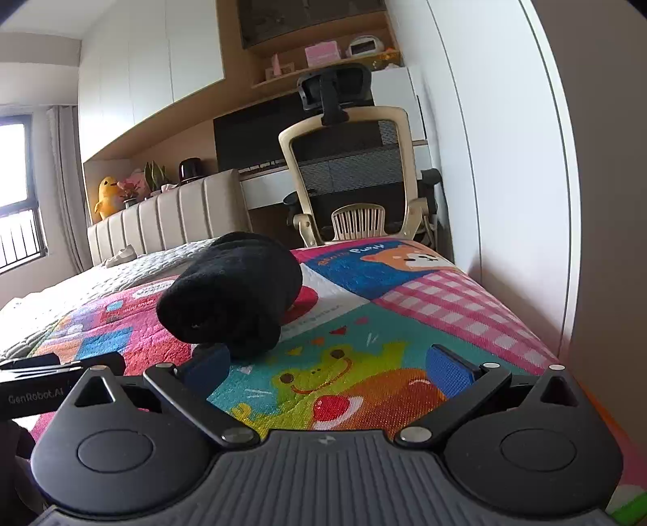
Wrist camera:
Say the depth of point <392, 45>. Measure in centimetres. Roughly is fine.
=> about 140 centimetres
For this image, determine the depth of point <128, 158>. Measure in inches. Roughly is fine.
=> about 80 inches
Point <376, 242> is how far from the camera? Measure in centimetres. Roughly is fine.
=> about 53 centimetres
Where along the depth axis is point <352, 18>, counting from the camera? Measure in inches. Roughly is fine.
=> about 51 inches
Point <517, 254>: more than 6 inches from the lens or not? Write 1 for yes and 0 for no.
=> 1
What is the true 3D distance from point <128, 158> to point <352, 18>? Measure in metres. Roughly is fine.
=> about 2.04 metres
